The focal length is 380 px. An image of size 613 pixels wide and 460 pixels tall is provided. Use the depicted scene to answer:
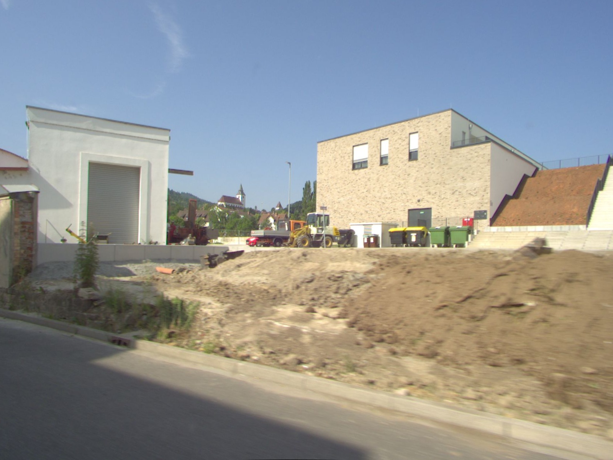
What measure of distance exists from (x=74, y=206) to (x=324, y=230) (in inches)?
640

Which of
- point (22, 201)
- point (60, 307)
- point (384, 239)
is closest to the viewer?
point (60, 307)

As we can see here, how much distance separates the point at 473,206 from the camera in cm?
3051

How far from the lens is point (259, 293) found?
7805mm

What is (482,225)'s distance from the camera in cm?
2996

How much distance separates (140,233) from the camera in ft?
61.2

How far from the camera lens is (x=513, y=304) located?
16.6ft

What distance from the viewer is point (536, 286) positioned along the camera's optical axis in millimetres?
5074

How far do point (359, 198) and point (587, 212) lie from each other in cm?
1811

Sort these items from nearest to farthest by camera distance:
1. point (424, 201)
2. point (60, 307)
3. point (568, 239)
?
1. point (60, 307)
2. point (568, 239)
3. point (424, 201)

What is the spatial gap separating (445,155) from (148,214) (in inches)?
962

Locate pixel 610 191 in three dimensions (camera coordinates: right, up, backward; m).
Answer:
(21.36, 2.60, -27.49)

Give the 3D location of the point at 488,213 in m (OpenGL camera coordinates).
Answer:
(13.97, 1.20, -29.69)

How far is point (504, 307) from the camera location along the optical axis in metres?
5.14

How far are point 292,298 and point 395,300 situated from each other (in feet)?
7.55

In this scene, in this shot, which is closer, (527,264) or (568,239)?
(527,264)

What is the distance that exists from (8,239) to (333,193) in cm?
3393

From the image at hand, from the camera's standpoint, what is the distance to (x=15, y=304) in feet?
26.4

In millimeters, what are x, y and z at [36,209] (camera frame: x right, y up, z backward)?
(-6492, 485, -8763)

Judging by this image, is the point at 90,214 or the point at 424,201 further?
the point at 424,201

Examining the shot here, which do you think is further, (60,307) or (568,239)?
(568,239)

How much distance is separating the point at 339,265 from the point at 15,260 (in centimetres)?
755

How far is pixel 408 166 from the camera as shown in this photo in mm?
34621
